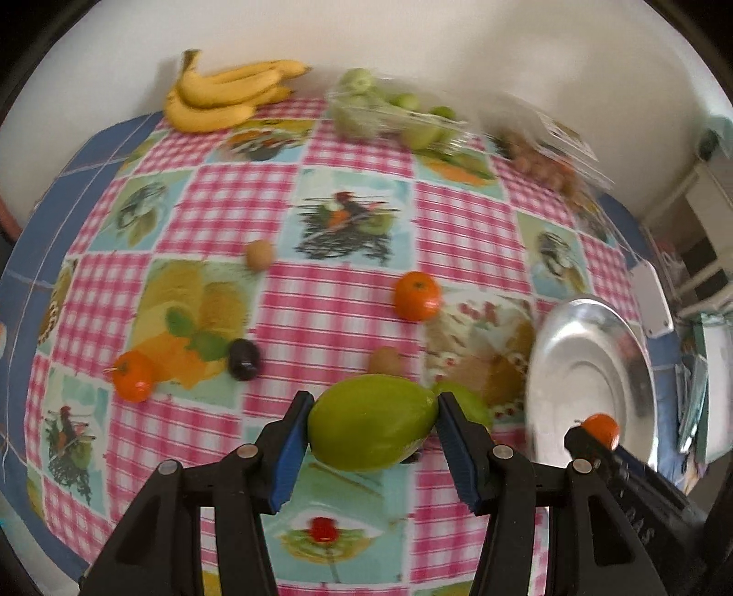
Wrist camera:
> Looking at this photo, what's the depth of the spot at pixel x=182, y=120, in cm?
25 cm
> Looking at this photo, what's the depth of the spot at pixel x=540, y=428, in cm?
20 cm
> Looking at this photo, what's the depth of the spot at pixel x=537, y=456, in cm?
16 cm
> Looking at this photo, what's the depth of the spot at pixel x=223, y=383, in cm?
18 cm
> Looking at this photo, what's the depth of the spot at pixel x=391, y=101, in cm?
31 cm
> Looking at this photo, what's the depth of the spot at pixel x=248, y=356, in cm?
17 cm
